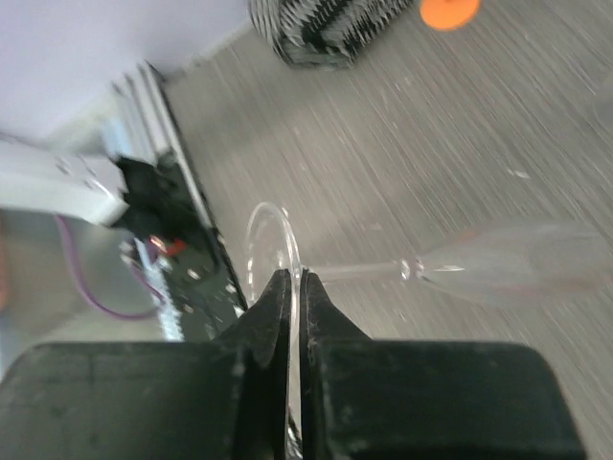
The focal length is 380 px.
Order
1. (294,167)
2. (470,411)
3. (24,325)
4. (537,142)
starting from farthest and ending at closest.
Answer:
(24,325) > (294,167) > (537,142) > (470,411)

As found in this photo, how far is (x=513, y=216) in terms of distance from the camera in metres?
0.426

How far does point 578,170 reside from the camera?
412 mm

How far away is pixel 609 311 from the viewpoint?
0.379 m

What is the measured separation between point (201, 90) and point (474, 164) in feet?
1.448

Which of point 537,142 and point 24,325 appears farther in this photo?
point 24,325

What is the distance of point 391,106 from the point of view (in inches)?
19.78

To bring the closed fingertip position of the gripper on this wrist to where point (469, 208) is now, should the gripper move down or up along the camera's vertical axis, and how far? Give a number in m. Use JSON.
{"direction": "up", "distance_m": 0.049}

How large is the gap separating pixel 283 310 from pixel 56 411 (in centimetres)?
7.3

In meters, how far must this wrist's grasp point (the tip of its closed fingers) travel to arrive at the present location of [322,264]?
0.346

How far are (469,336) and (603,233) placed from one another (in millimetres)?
177

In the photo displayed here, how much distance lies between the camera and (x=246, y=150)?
0.569 metres

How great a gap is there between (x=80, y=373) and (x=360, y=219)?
46.5cm

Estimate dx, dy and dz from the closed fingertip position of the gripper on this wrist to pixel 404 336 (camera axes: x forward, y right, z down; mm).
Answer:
(292, 124, 103)

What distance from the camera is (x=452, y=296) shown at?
432 mm

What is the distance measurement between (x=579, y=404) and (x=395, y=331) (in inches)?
7.53

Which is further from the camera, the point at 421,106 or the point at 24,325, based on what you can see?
the point at 24,325

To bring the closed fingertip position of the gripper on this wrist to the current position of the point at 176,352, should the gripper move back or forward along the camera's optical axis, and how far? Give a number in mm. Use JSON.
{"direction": "back", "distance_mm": 115}

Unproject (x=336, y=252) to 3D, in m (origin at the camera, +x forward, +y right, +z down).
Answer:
(0.490, 0.046, 0.024)

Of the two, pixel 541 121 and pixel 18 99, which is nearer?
pixel 541 121

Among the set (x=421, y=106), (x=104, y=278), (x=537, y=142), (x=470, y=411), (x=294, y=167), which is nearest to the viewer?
(x=470, y=411)

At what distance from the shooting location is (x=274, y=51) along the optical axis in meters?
0.587

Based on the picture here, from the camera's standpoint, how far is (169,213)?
487mm

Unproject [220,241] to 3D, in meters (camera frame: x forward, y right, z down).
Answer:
(0.552, -0.118, 0.011)

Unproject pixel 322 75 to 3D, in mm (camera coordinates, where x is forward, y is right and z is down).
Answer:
(549, 31, -233)

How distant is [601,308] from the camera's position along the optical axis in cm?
38.1

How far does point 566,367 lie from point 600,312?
0.215 ft
